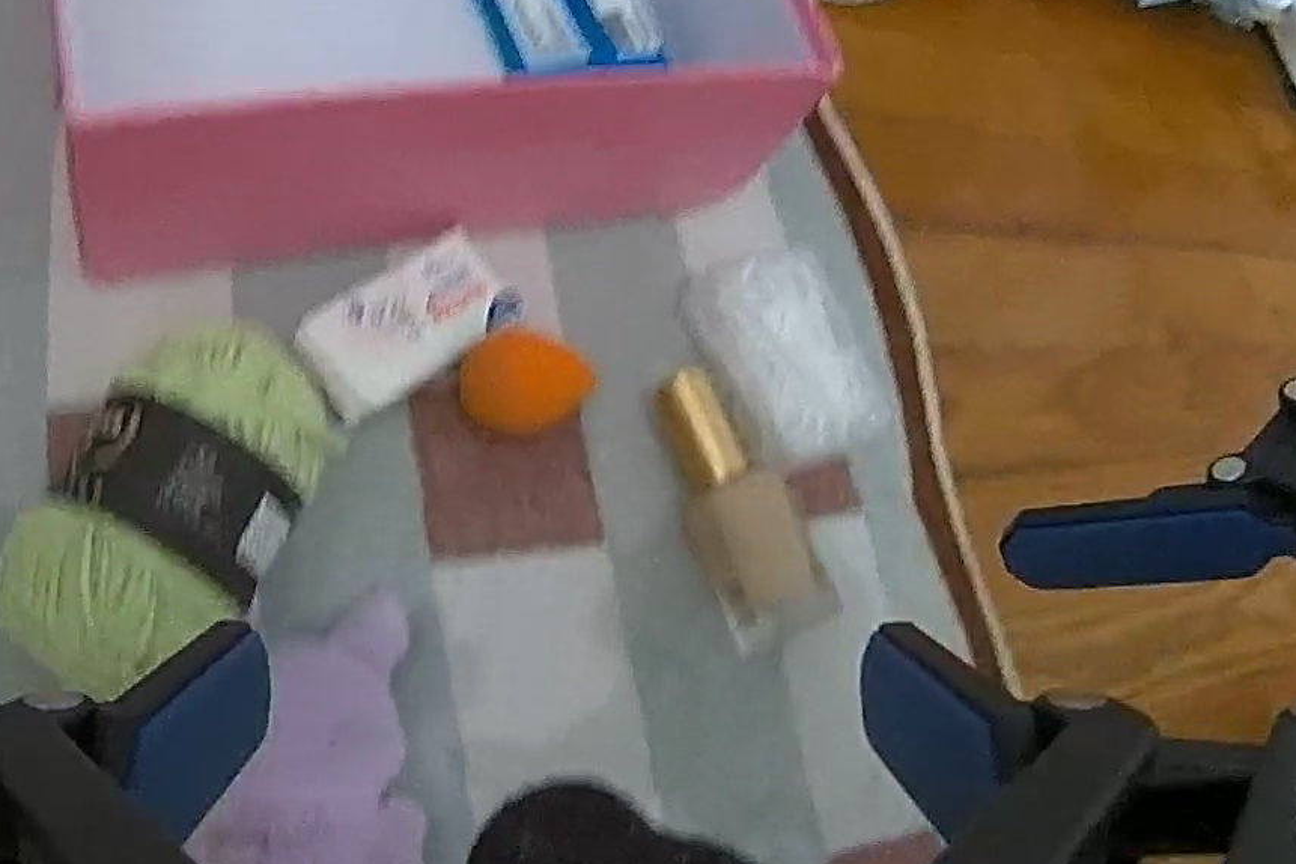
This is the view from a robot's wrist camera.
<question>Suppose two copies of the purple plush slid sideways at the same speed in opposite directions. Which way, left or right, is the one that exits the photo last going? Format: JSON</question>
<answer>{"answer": "right"}</answer>
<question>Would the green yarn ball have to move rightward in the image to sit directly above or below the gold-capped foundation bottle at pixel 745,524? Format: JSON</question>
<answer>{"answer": "yes"}</answer>
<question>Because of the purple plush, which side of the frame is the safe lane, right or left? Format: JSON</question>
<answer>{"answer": "right"}</answer>
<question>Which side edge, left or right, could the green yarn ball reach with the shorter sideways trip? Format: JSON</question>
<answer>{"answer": "left"}</answer>
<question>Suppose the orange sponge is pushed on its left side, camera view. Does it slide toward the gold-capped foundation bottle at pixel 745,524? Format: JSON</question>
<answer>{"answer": "yes"}</answer>
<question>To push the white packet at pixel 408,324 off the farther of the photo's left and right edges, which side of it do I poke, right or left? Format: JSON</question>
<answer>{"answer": "left"}</answer>
